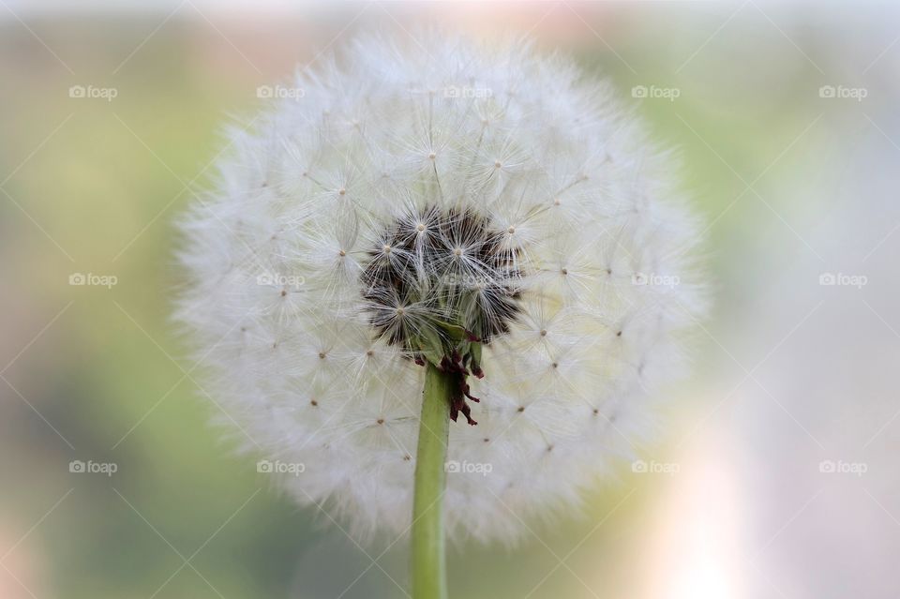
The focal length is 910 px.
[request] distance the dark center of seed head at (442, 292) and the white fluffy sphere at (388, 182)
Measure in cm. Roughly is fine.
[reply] 1 centimetre
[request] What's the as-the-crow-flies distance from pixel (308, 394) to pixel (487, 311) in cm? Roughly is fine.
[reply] 2 centimetres
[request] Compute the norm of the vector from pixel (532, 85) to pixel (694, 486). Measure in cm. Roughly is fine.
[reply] 5 centimetres
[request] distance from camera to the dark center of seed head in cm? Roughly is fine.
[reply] 7 centimetres
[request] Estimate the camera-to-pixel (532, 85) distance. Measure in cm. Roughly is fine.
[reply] 9 centimetres
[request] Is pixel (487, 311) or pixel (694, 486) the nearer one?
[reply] pixel (487, 311)
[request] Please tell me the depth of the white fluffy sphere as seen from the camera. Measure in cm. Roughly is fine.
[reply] 8 centimetres
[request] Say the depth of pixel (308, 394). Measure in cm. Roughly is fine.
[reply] 8 centimetres
